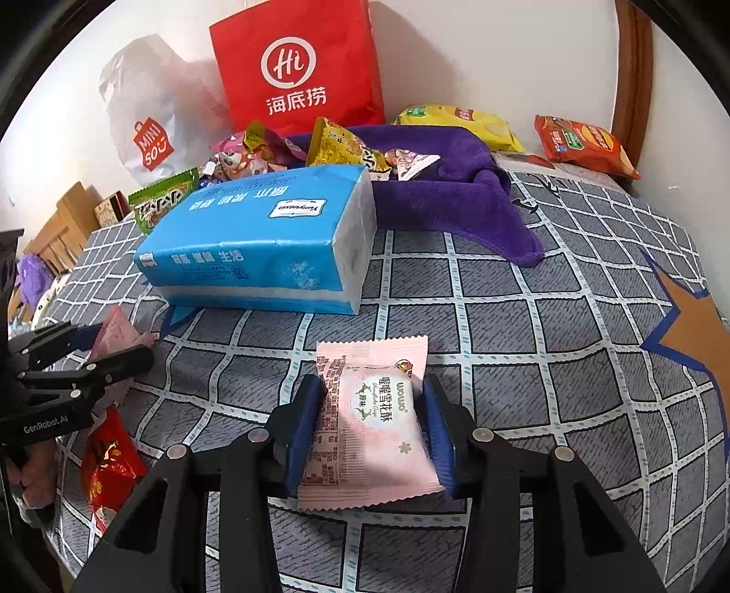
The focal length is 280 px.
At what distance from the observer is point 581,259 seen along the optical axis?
0.529 feet

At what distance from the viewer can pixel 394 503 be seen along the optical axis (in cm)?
8.6

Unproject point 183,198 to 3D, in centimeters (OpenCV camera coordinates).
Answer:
(-16.2, -9.7, 18.8)

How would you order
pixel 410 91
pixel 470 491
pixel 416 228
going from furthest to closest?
pixel 410 91 > pixel 416 228 > pixel 470 491

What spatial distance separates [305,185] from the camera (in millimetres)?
142

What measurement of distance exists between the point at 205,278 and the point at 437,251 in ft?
0.490

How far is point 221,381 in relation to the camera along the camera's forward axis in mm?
134

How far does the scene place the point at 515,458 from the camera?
6.3cm

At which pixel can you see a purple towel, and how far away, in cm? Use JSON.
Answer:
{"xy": [456, 201], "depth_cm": 17.3}

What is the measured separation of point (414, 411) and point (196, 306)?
0.166 m

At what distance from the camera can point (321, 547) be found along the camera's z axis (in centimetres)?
7.7

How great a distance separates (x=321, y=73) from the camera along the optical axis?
0.275 m

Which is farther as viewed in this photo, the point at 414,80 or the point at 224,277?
the point at 414,80

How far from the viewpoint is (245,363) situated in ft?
0.464

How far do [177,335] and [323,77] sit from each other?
361 millimetres

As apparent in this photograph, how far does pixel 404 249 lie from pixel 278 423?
14.2cm

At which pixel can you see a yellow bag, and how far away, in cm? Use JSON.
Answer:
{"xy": [461, 121], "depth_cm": 31.8}

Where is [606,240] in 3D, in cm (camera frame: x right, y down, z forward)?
(20.5, -6.1, 17.5)

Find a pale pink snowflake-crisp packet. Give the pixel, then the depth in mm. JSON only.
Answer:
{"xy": [374, 424], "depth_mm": 97}

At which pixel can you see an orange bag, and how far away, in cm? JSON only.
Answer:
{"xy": [584, 144], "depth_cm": 28.7}

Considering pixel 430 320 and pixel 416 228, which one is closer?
pixel 430 320
